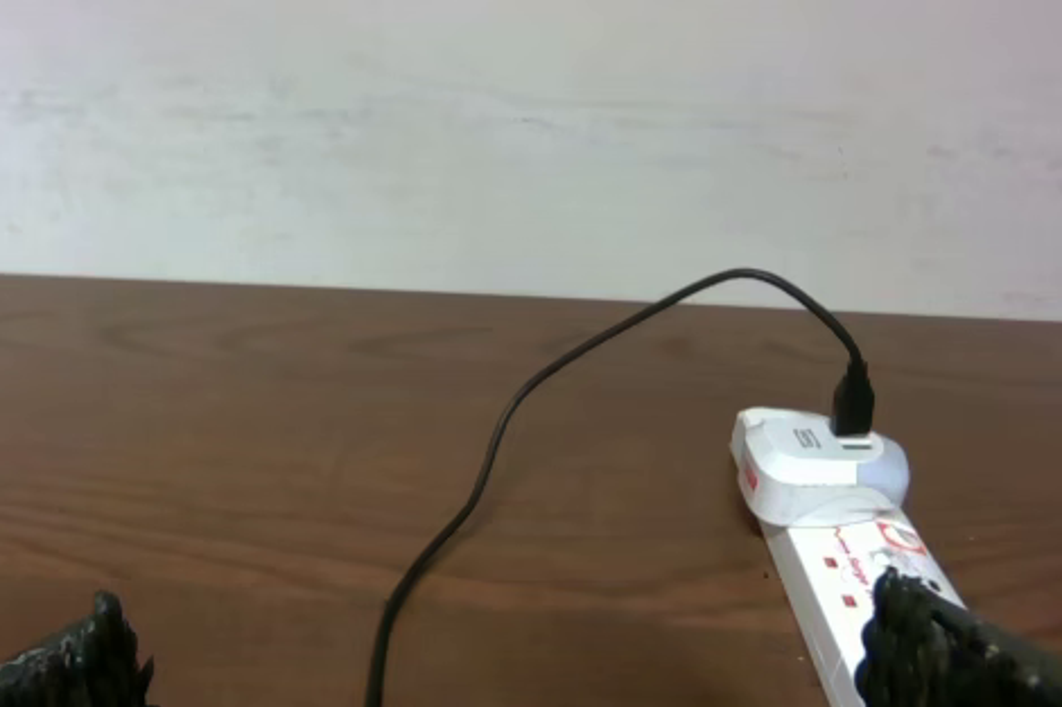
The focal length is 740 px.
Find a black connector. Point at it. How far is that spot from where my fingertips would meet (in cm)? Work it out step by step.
Where the fingertips would meet: at (484, 672), depth ≈ 9.5 cm
Black connector: at (850, 419), depth ≈ 33.2 cm
Forward = object depth - fingertip depth = 33.2 - 9.5 = 23.7 cm
Right of the fingertips ≈ 16.6 cm
Down from the fingertips ≈ -2.8 cm
Distance = sqrt(forward^2 + right^2 + down^2) = sqrt(23.7^2 + 16.6^2 + (-2.8)^2) = 29.1 cm
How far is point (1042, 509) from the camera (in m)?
0.386
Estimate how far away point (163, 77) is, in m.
0.553
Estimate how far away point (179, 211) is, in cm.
60.6
